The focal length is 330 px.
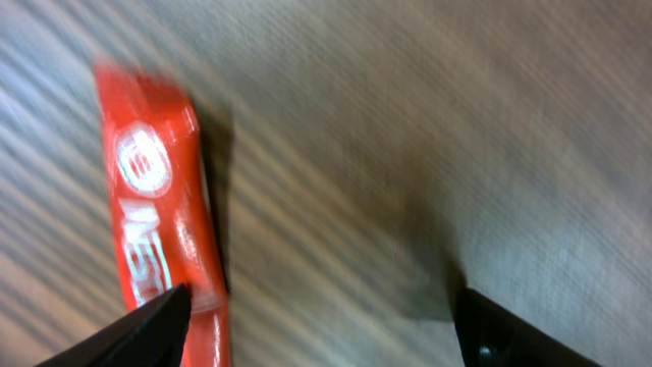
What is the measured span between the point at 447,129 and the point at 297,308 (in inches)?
2.71

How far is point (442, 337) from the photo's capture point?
0.102m

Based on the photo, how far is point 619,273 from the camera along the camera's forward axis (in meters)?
0.091

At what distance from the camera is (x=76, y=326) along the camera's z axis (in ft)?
0.372

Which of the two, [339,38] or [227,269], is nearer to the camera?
[339,38]

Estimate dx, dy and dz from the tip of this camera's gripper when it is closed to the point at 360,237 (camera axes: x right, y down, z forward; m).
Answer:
(0.011, -0.019, 0.000)

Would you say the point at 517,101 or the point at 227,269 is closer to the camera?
the point at 517,101

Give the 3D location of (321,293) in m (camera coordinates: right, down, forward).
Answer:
(0.000, 0.034, 0.101)

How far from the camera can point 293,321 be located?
4.13 inches

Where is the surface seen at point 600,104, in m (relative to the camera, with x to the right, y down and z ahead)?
(0.068, -0.019, 0.080)

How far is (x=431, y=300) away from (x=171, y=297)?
0.239 ft

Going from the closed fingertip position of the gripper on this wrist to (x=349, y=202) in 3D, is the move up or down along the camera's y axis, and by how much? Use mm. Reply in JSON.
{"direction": "up", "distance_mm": 29}

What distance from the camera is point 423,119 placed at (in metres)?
0.084

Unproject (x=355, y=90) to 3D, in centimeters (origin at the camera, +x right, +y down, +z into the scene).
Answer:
(0.8, -2.3, 8.4)

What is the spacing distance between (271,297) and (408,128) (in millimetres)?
65

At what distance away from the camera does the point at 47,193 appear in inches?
3.92

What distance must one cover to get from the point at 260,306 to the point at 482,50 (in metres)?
0.095

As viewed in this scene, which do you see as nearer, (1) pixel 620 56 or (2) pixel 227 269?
(1) pixel 620 56

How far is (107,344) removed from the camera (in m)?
0.062

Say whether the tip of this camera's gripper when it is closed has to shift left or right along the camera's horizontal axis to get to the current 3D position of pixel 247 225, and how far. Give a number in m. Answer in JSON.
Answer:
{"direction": "left", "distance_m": 0.022}

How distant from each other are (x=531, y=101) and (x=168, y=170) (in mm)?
94

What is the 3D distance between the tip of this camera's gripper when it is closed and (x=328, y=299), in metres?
0.007

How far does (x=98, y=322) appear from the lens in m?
0.112

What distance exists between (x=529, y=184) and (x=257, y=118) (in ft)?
0.243

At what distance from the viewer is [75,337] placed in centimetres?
11.5
